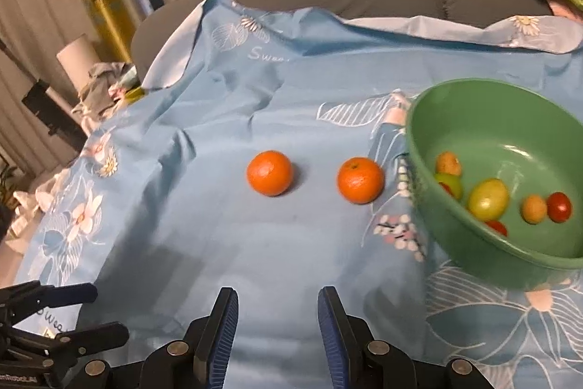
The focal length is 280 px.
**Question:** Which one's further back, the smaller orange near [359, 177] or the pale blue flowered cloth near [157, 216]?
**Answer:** pale blue flowered cloth

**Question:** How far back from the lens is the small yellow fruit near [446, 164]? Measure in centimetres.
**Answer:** 22.5

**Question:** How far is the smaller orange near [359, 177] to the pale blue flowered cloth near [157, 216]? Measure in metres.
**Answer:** 0.228

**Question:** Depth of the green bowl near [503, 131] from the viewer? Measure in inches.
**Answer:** 8.6

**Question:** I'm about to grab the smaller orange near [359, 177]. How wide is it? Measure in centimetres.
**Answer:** 4.1

